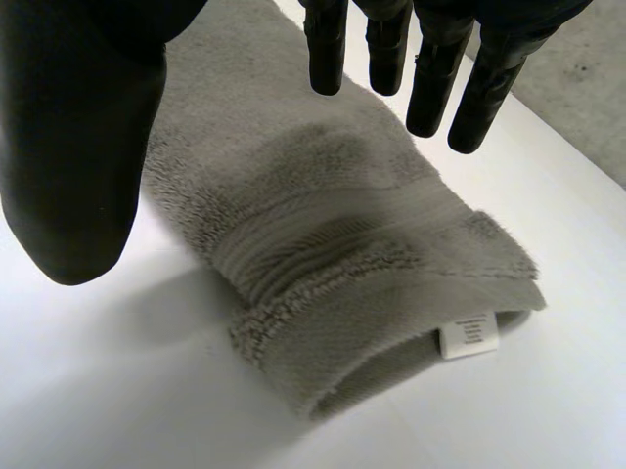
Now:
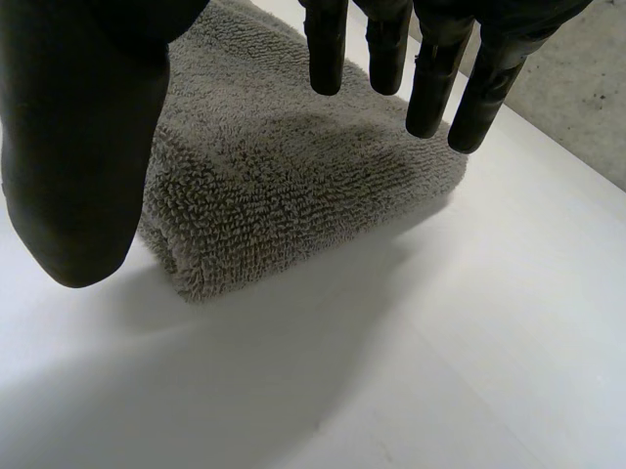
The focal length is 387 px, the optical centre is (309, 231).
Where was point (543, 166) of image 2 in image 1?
[506, 135]
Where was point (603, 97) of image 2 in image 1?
[584, 68]
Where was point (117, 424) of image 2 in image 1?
out of view
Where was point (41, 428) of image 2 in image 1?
out of view
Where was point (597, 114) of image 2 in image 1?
[577, 87]
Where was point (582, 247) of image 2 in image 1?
[515, 210]
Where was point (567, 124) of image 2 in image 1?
[548, 96]
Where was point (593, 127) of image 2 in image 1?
[572, 100]
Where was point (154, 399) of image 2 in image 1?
out of view
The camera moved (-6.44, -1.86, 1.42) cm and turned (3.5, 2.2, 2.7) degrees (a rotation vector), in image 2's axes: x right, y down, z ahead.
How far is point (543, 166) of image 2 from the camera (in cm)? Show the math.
Same point in image 1: (506, 135)
Lens distortion: small
Corrected for the turn = (506, 135) rotated by (-3.5, -2.2, -2.7) degrees = (481, 153)
Shift in x = 481 − 543 = -62 px
Pixels from centre = 481 − 309 = 172 px
Depth = (focal length × move right − pixels from centre × move ahead) / shift = (387 × (-6.44) − 172 × 1.42) / (-62) = (-2492.28 − 244.24) / (-62) = -2736.52 / (-62) = 44.1 cm
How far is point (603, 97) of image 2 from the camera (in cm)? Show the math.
Same point in image 1: (584, 68)
Lens distortion: small
Corrected for the turn = (584, 68) rotated by (-3.5, -2.2, -2.7) degrees = (549, 87)
Shift in x = 549 − 603 = -54 px
Pixels from centre = 549 − 309 = 240 px
Depth = (focal length × move right − pixels from centre × move ahead) / shift = (387 × (-6.44) − 240 × 1.42) / (-54) = (-2492.28 − 340.8) / (-54) = -2833.08 / (-54) = 52.5 cm
